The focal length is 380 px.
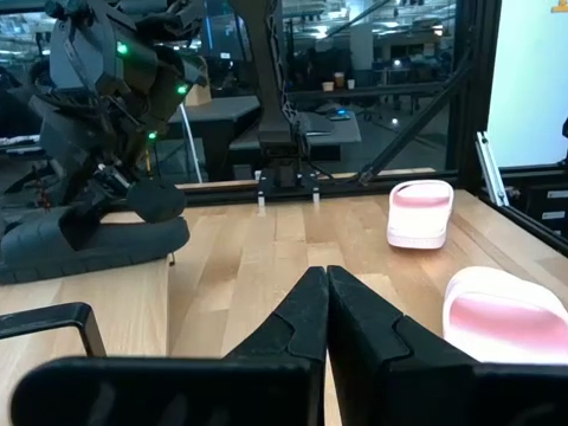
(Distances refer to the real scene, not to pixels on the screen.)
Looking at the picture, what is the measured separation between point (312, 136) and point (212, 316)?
0.71 m

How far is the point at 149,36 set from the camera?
34.9cm

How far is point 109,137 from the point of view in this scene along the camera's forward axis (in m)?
0.36

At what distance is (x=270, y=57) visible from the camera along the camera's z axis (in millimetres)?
644

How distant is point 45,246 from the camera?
39.8 centimetres

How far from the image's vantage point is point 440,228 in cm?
51.7

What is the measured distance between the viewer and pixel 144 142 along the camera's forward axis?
1.316 ft

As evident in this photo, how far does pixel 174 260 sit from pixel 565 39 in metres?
0.81

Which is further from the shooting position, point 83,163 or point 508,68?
point 508,68

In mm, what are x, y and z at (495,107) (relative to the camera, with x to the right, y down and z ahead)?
(419, -210, 750)

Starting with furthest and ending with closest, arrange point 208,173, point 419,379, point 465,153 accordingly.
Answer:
point 208,173, point 465,153, point 419,379

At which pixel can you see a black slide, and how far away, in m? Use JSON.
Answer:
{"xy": [69, 246], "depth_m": 0.404}

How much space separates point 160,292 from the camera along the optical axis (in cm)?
38.7

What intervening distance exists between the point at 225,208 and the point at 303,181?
6.43 inches

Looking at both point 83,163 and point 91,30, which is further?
point 83,163

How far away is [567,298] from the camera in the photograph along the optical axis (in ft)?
1.29

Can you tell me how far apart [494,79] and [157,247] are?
0.67 meters

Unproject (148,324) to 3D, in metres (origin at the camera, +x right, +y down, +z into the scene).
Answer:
(-0.119, 0.098, 0.336)
